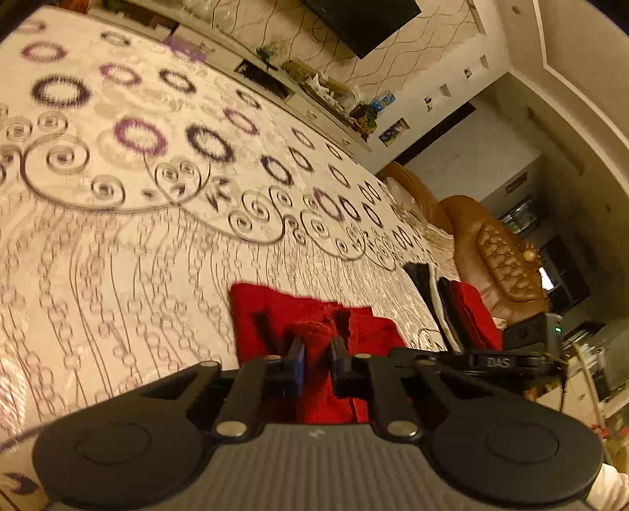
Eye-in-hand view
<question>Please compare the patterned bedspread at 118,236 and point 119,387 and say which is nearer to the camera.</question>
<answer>Point 119,387</answer>
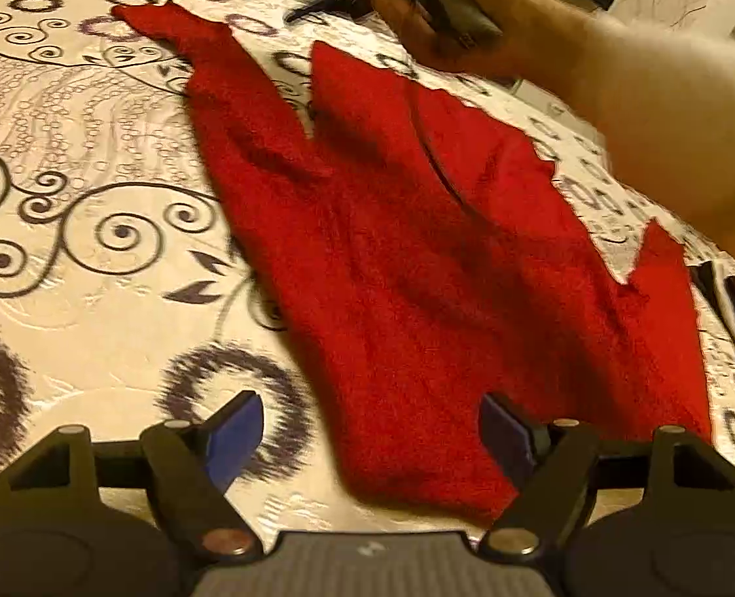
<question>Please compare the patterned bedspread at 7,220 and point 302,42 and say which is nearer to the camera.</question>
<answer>The patterned bedspread at 7,220</answer>
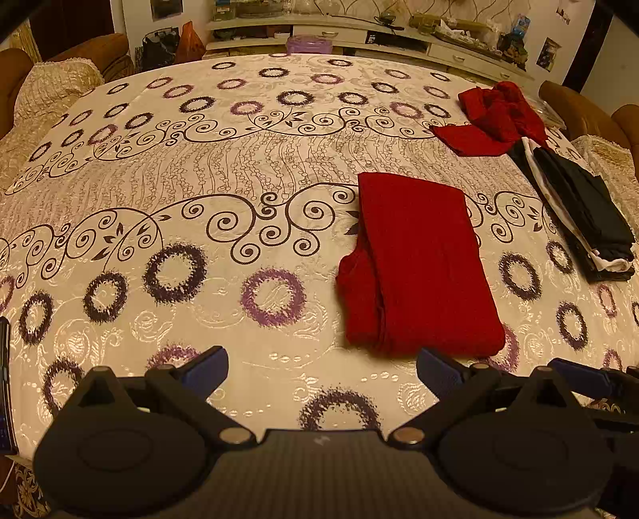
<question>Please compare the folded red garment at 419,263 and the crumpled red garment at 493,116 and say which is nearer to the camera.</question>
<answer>The folded red garment</answer>
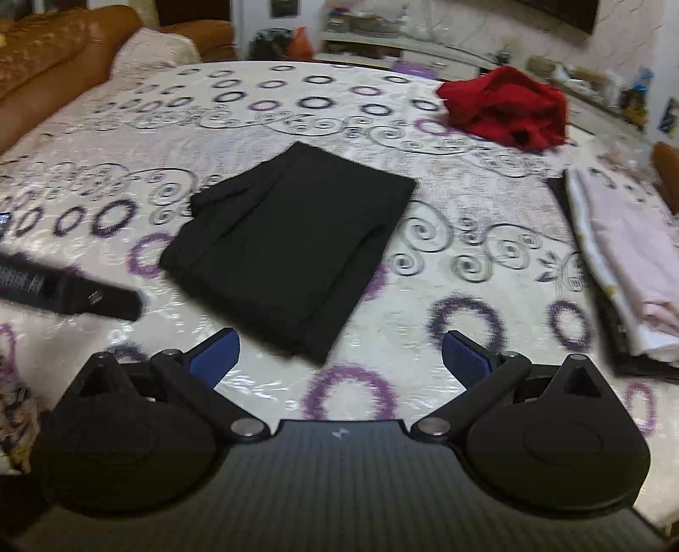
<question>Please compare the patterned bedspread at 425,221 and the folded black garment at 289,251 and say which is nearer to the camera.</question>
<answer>The folded black garment</answer>
